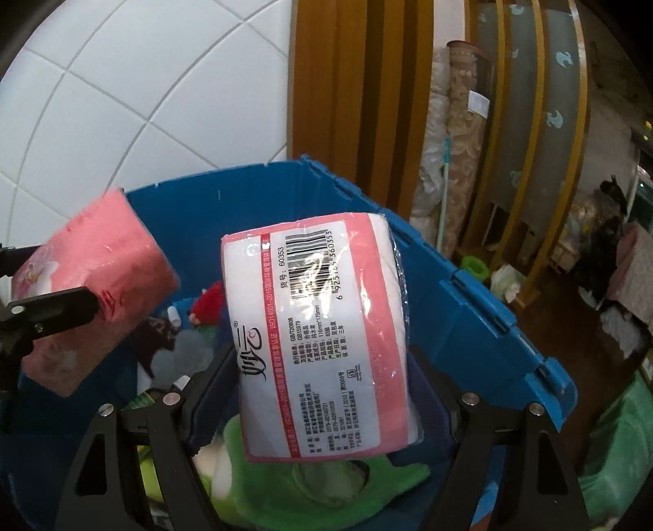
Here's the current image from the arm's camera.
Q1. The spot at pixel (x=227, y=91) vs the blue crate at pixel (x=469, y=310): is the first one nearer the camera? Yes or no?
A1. No

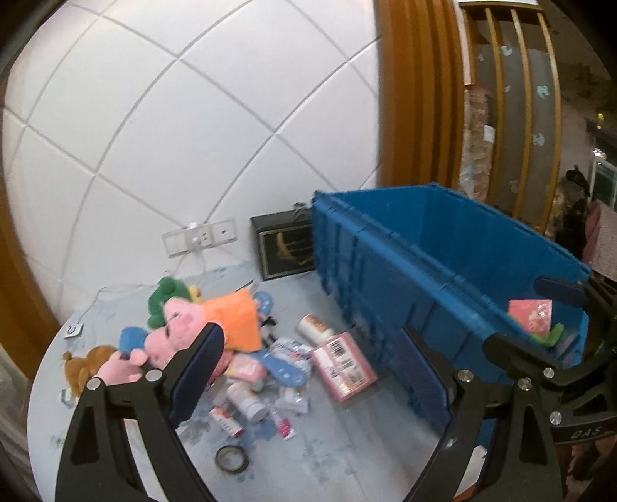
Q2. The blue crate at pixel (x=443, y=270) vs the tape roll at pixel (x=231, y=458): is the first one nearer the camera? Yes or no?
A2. Yes

